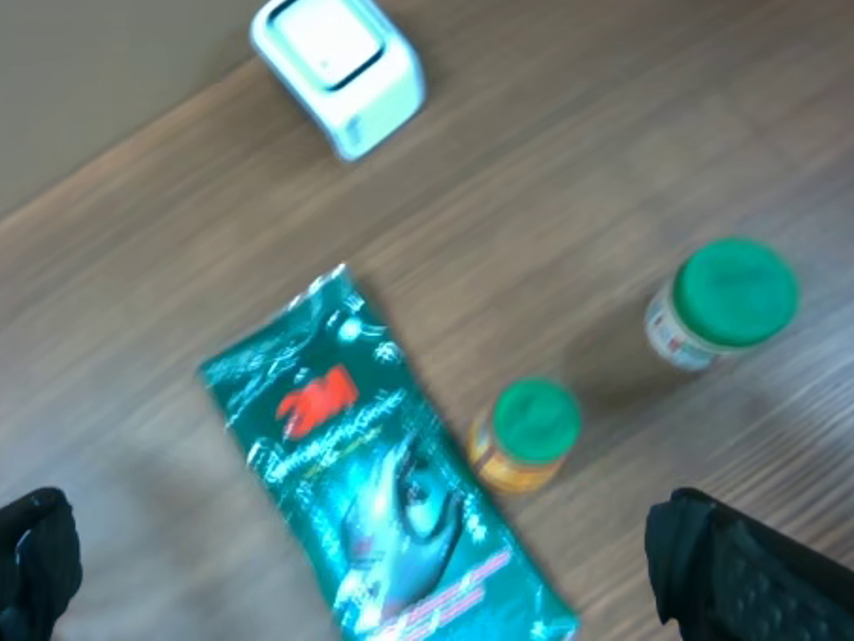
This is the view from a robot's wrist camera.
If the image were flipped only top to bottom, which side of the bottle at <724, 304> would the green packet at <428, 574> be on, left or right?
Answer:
left
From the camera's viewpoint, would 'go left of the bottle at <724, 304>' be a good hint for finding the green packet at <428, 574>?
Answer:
yes
